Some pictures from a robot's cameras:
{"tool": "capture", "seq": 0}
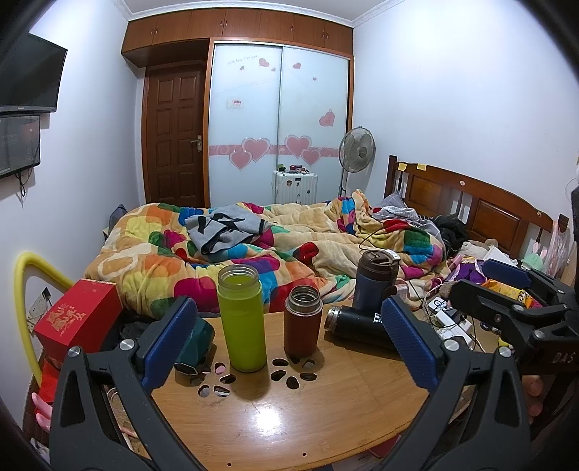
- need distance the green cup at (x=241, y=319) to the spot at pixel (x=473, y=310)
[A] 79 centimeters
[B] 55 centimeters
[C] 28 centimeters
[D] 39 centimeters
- [C]
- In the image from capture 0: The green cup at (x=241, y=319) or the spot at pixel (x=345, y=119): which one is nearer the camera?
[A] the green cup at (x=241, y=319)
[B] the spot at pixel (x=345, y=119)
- [A]
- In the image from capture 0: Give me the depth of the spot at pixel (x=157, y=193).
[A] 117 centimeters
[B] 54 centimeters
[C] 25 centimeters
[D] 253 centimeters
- [D]
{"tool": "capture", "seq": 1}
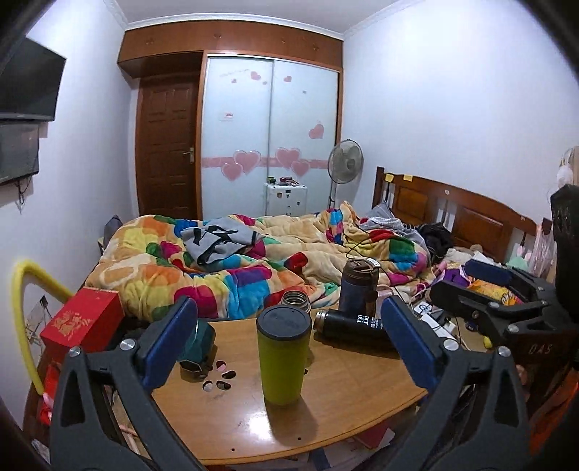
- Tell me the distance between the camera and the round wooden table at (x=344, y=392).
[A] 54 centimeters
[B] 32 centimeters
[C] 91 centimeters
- [B]
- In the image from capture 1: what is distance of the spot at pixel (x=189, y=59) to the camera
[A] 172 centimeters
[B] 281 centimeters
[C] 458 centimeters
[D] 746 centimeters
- [A]
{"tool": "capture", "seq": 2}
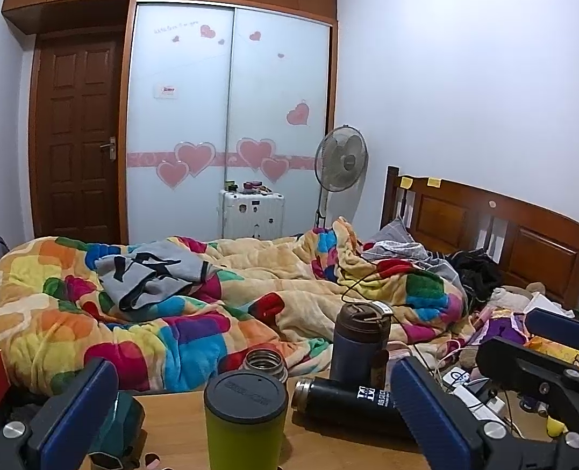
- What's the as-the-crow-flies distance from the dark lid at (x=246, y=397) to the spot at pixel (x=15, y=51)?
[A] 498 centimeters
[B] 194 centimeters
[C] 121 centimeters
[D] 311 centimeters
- [D]
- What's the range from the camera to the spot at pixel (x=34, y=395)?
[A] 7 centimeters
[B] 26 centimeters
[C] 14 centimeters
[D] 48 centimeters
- [D]
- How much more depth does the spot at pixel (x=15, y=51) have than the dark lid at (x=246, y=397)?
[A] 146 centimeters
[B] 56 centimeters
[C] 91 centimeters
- [A]
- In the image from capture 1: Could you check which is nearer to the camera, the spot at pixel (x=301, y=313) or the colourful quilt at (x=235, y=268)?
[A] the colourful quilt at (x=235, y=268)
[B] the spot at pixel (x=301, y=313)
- [B]
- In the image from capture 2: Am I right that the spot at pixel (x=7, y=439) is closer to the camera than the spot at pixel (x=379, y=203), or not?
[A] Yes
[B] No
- [A]
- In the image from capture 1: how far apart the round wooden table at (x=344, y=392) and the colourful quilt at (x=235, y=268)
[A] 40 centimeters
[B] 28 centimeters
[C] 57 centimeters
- [C]
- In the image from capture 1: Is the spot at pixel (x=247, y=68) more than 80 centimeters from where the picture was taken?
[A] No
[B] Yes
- [B]
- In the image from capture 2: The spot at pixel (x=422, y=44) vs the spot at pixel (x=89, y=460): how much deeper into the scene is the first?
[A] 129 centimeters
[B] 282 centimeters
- [A]
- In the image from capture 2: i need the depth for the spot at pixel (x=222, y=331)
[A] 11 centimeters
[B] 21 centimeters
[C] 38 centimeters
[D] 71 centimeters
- [D]
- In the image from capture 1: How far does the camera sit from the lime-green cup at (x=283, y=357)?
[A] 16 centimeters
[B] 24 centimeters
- [B]
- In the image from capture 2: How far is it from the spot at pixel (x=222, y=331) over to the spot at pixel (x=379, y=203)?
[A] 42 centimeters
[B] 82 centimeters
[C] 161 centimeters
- [C]
